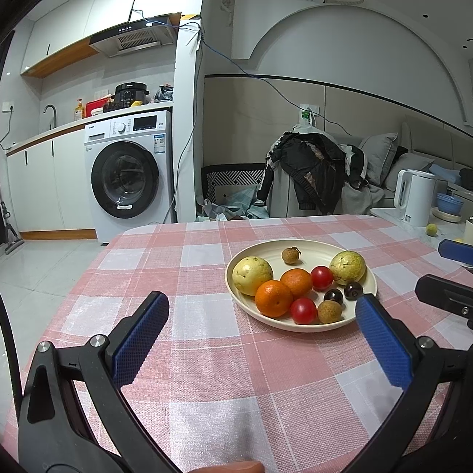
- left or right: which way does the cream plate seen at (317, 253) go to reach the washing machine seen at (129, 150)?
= left
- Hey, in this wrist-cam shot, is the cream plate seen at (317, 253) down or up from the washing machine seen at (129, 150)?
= down
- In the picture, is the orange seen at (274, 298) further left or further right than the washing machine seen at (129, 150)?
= right
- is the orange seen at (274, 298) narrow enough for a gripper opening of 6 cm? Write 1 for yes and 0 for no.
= 1
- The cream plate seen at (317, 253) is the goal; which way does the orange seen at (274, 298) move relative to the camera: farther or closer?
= farther
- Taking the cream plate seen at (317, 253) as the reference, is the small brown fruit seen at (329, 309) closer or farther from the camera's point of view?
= closer
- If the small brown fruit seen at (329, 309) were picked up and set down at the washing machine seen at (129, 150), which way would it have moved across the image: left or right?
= left
